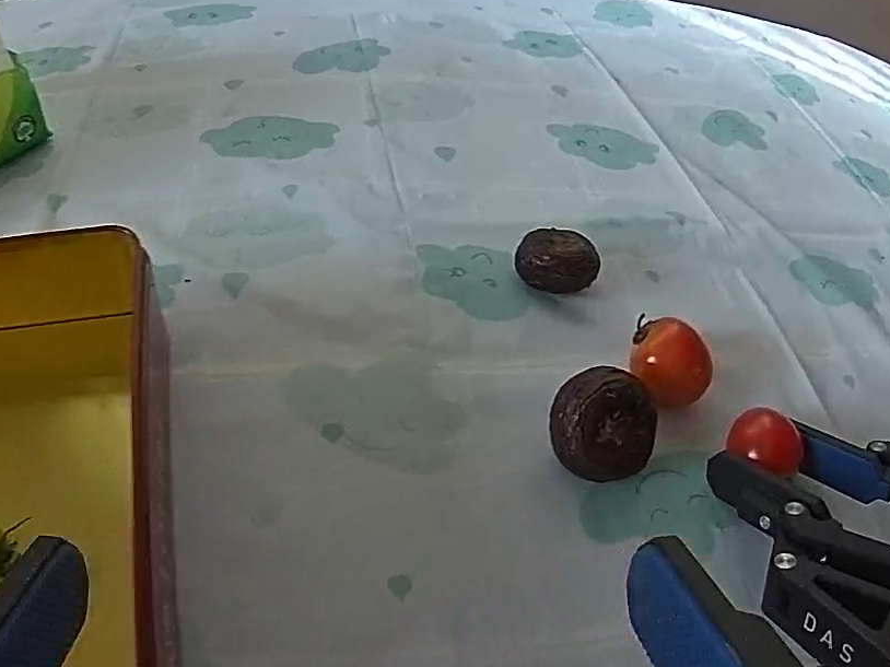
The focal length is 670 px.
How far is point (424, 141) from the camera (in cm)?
34.9
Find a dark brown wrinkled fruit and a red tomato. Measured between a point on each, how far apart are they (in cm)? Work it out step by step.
Dark brown wrinkled fruit: at (601, 416), depth: about 21.3 cm
Red tomato: at (668, 355), depth: about 23.2 cm
Gap in the image plane: about 4.0 cm
Depth gap = 23.2 - 21.3 = 1.9 cm
Total distance = sqrt(gap in the image plane^2 + depth gap^2) = sqrt(4.0^2 + 1.9^2) = 4.4 cm
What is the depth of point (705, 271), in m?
0.298
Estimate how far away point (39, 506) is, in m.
0.210
